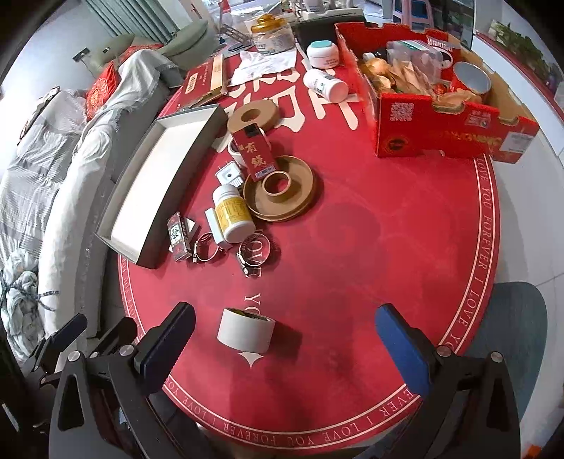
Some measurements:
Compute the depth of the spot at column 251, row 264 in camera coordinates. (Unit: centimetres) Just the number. 21.8
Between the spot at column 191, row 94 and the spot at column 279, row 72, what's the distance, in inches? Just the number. 8.3
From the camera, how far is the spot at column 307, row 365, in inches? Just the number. 7.2
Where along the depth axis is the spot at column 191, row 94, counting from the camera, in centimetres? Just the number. 38.7
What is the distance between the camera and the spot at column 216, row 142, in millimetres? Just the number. 319
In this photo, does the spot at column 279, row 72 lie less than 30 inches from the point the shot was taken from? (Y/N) Y
